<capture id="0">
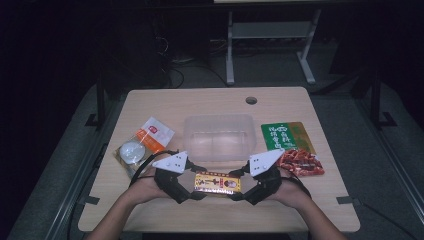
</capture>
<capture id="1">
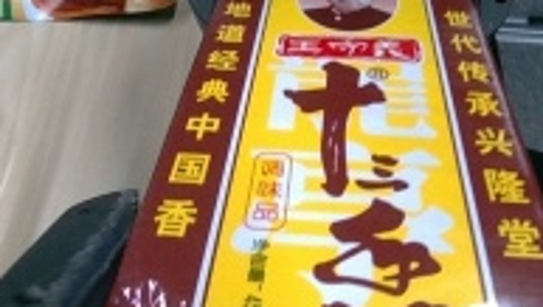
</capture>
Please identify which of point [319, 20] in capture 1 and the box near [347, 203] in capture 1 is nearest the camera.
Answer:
The box near [347, 203] in capture 1
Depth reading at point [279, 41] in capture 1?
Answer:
Approximately 11.9 cm
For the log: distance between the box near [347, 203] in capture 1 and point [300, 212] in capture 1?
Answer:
Approximately 0.7 cm
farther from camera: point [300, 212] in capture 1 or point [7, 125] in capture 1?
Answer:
Point [7, 125] in capture 1
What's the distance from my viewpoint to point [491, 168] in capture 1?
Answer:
Approximately 8.7 cm
